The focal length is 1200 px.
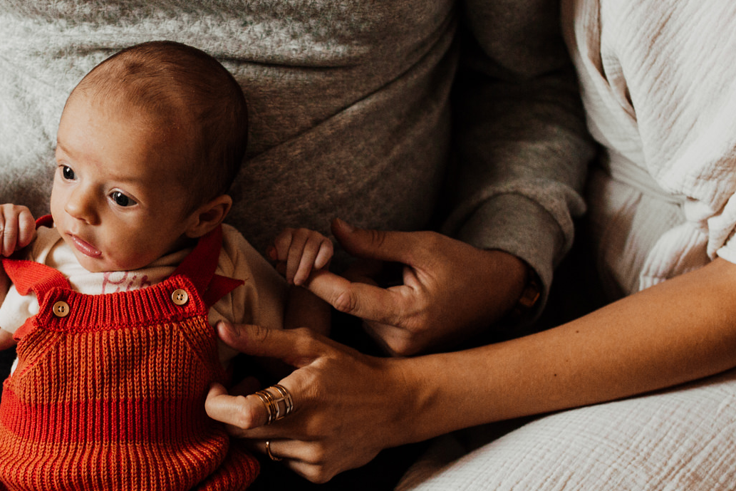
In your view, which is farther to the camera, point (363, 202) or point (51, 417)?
point (363, 202)

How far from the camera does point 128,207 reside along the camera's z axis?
2.76ft

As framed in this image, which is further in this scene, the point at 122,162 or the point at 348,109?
the point at 348,109

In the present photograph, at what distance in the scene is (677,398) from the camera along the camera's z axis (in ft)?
3.09

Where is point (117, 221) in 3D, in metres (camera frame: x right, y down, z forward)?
(-0.18, -0.02, 0.84)

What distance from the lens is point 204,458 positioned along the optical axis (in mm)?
863

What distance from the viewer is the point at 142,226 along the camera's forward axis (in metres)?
0.84

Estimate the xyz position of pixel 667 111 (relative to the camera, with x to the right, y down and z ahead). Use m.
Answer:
(0.23, -0.10, 0.96)

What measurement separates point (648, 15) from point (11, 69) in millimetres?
501

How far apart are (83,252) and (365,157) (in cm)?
26

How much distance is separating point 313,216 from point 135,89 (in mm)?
230

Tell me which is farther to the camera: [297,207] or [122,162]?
[297,207]

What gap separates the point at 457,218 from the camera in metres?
1.09

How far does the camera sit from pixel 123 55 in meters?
0.85

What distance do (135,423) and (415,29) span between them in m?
0.39

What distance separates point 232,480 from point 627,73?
0.44 meters

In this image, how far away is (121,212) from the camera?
84cm

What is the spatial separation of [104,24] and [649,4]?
0.41 meters

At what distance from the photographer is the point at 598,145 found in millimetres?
1141

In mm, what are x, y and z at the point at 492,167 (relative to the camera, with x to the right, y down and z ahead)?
(107, -67, 1080)

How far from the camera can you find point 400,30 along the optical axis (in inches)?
38.5
